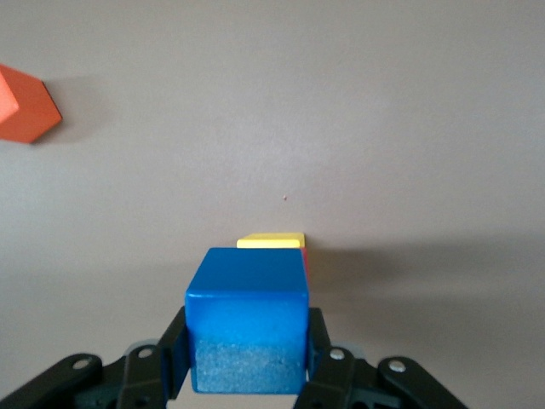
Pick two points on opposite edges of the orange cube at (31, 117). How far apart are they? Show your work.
Real size ~ 6.5 cm
Edges: (31, 76), (31, 142)
Size in pixels = 142 - 76 = 66 px
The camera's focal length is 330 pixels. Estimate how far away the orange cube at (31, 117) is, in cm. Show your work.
Depth = focal length * real size / size in pixels = 330 * 6.5 / 66 = 32.5 cm
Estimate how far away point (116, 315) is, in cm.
33.5
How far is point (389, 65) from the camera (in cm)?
28.1
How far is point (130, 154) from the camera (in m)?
0.33
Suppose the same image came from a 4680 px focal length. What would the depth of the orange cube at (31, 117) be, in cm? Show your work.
Depth = focal length * real size / size in pixels = 4680 * 6.5 / 66 = 460.9 cm
